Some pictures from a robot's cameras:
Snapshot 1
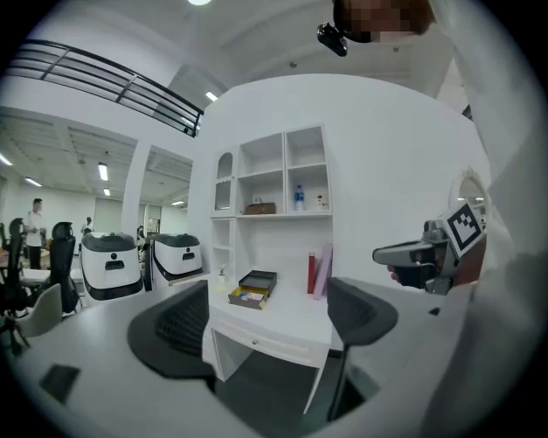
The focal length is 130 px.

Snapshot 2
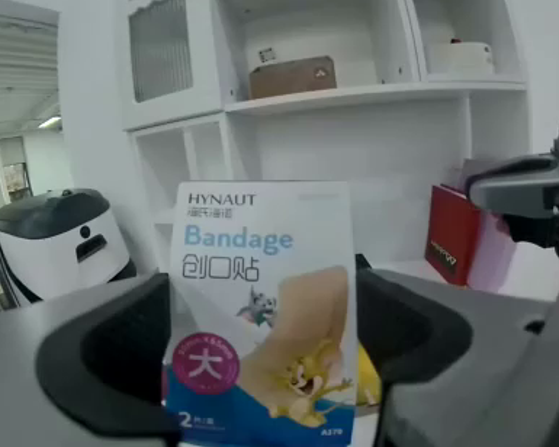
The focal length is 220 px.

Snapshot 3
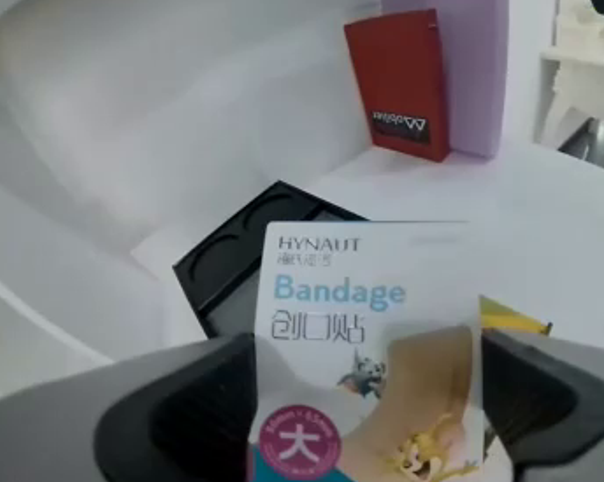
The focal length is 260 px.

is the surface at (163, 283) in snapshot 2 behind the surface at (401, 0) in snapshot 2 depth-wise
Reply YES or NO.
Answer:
NO.
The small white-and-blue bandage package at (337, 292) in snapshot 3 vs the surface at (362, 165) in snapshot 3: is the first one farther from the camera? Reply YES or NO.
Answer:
NO.
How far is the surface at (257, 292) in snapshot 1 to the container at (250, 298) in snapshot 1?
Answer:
Around 13.7 centimeters.
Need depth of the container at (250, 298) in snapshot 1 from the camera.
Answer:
Around 61.1 centimeters.
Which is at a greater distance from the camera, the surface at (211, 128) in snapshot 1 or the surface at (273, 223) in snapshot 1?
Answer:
The surface at (211, 128) in snapshot 1.
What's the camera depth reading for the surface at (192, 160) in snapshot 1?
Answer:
Around 206.5 centimeters.
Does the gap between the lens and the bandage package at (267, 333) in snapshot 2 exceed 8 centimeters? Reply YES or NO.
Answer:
YES.
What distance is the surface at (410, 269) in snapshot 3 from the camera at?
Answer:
Around 9.2 centimeters.
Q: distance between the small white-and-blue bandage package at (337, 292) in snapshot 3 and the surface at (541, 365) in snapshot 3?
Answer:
Around 7.1 centimeters.
